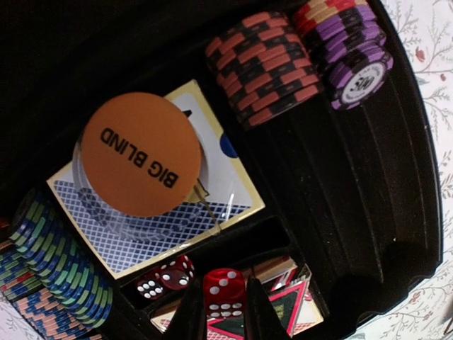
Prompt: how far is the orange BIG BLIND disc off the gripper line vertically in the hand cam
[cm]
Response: up 5.4 cm

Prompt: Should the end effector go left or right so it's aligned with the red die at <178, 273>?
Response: left

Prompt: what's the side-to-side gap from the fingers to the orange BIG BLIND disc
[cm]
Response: left 3.1 cm

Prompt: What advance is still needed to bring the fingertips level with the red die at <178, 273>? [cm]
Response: around 2.0 cm

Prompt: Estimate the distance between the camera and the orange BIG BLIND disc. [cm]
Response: around 8.7 cm

